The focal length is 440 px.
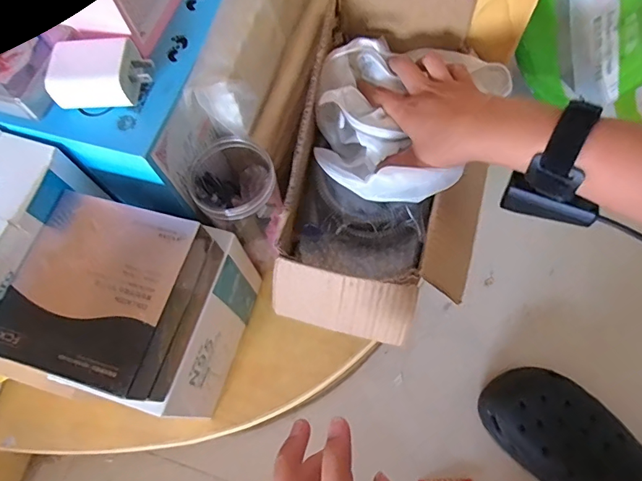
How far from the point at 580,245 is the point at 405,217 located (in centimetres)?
31.4

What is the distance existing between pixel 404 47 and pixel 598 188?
26.3 centimetres

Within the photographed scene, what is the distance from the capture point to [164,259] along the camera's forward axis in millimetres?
296

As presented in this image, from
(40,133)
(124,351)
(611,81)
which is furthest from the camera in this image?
(611,81)

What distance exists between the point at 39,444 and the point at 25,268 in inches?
8.92

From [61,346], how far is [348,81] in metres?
0.319

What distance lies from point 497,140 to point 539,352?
1.110 ft

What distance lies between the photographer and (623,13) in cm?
45.7

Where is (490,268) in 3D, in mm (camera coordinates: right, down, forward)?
(224, 37, 586)

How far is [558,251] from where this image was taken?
1.919 feet

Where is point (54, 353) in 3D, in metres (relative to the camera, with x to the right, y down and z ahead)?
(-0.164, 0.069, 0.273)

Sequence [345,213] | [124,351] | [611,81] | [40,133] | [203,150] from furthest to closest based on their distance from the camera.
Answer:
[611,81] > [345,213] > [203,150] > [40,133] > [124,351]

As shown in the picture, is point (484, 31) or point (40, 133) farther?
point (484, 31)

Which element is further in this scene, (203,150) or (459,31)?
(459,31)

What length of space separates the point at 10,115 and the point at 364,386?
437 millimetres

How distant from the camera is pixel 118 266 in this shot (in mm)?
295

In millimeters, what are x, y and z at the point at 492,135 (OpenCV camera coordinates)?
(130, -80, 337)

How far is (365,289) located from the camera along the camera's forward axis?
36.9 cm

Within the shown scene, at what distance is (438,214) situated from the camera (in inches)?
15.29

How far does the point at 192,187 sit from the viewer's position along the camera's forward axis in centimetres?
35.7

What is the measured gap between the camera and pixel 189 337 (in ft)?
1.072

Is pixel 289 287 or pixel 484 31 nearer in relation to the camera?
pixel 289 287

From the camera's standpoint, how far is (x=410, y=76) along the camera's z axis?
41.3 cm
